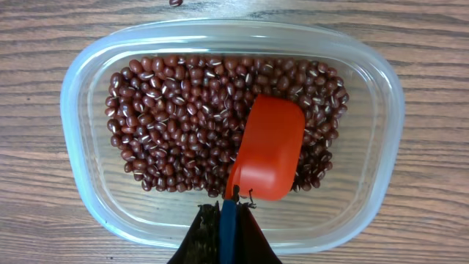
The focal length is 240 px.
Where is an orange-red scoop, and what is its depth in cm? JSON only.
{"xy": [264, 167], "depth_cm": 11.5}
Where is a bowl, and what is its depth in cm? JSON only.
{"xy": [310, 222], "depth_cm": 21.5}
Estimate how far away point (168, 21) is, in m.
0.163
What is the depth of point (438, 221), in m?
0.211
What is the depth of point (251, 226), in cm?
7.2
